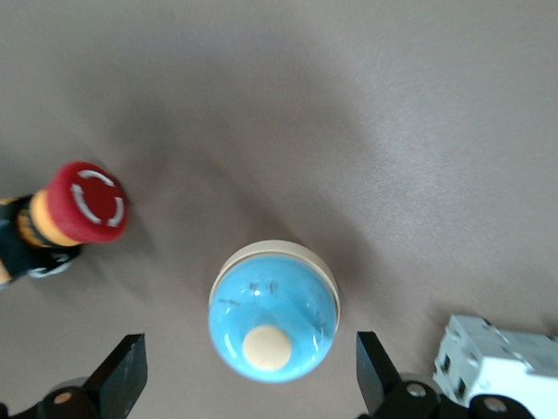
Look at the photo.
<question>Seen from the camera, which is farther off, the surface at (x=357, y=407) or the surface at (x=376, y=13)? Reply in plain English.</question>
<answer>I think the surface at (x=357, y=407).</answer>
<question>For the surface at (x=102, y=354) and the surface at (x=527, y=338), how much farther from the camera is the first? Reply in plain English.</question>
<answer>That's about 2.7 cm.</answer>
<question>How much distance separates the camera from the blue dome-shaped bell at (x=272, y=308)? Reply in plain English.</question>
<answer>Approximately 14.4 cm.</answer>
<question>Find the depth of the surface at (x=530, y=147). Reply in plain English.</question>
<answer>Close to 15.6 cm.</answer>
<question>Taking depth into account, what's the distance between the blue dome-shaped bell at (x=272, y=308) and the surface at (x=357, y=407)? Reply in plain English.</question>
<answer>That's roughly 9.5 cm.</answer>
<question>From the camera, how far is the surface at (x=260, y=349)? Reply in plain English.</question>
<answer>Its depth is about 14.2 cm.</answer>
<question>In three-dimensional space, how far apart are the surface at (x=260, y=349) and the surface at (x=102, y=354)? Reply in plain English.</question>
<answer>Straight line: 11.1 cm.</answer>
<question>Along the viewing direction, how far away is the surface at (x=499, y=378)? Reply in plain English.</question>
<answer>14.6 cm, roughly.</answer>
